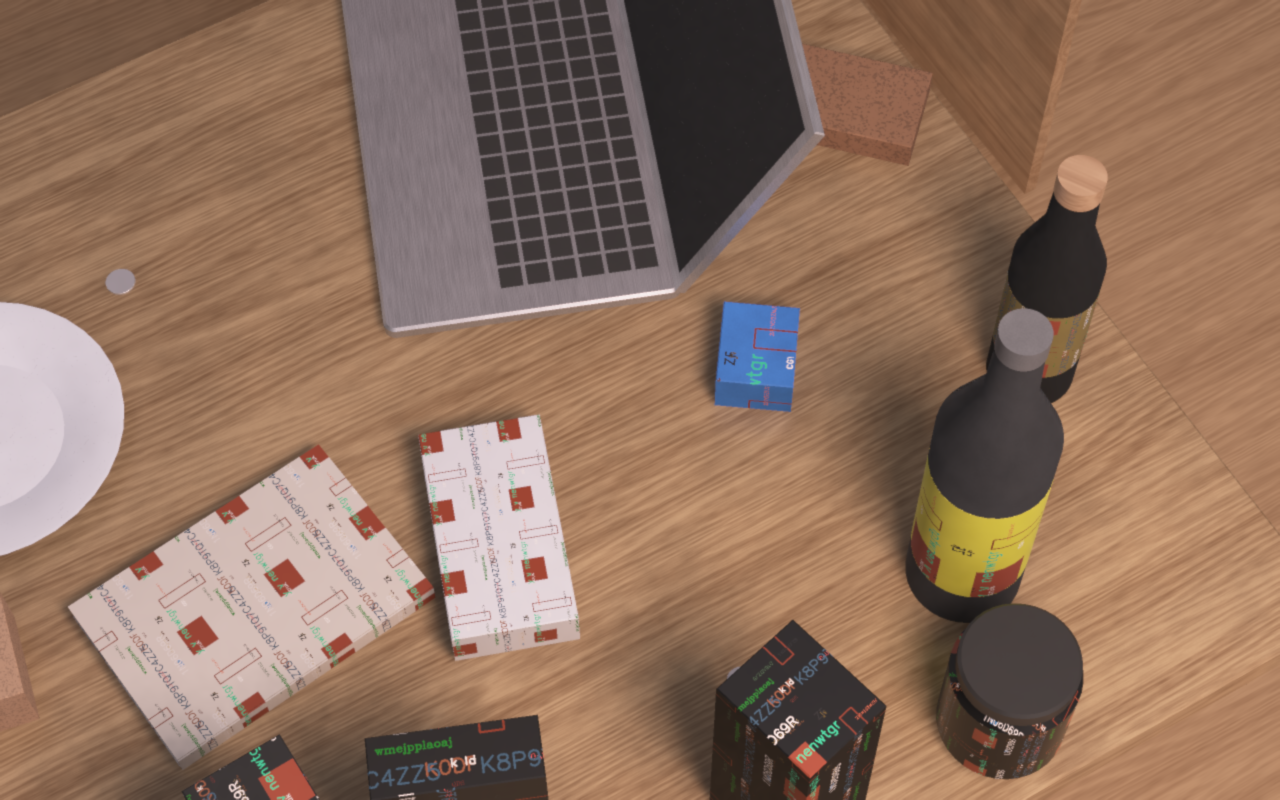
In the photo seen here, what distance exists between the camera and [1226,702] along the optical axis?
7.330 ft

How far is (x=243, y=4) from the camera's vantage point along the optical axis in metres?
2.651

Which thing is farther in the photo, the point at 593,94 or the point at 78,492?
the point at 593,94

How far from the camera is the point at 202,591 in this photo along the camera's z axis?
1.532m

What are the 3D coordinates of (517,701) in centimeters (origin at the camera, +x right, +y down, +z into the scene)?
(-7.8, 19.2, 151.0)

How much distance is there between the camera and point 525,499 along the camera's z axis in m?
1.543

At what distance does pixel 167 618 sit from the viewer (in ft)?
4.994

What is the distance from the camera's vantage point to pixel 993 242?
1.680 meters

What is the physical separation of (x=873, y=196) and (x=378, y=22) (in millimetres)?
391

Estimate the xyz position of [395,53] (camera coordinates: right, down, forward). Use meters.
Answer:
(-0.180, -0.255, 1.750)

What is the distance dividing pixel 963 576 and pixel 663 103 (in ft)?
1.403

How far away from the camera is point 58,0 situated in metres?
2.656

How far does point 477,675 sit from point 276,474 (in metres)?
0.194

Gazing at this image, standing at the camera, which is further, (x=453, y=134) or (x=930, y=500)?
(x=453, y=134)

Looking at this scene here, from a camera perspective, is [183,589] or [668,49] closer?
[183,589]

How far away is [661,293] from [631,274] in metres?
0.026

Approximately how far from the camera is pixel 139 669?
150.5 centimetres
